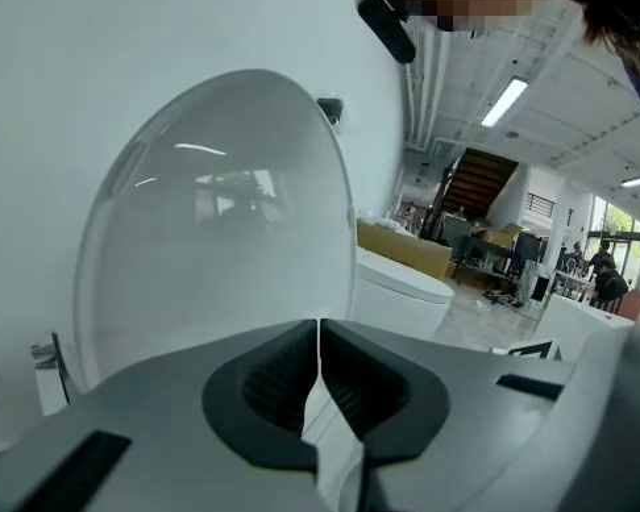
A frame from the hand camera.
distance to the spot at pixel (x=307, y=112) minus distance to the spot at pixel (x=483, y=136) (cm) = -263.2
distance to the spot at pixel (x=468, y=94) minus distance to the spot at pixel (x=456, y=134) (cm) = -117.2
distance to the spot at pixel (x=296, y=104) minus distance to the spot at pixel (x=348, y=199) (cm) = -14.2
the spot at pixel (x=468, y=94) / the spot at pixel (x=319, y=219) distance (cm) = 375.5
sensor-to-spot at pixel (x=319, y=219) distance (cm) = 26.7
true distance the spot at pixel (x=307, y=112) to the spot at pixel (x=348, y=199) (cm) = 15.3
